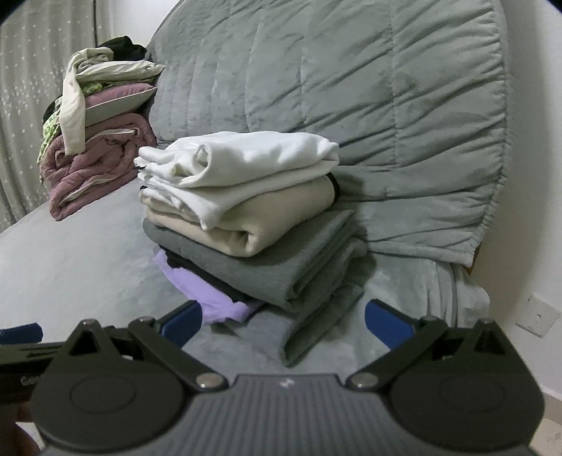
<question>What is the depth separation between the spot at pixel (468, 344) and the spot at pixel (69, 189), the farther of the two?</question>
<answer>approx. 25.3 in</answer>
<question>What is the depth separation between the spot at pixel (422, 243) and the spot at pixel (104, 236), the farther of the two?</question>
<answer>approx. 8.8 in</answer>
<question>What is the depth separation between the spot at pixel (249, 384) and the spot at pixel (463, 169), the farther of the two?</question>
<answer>approx. 6.5 in</answer>
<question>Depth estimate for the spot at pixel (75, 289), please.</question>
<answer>approx. 13.4 in</answer>
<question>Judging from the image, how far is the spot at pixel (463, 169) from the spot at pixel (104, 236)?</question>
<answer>approx. 25.8 in</answer>
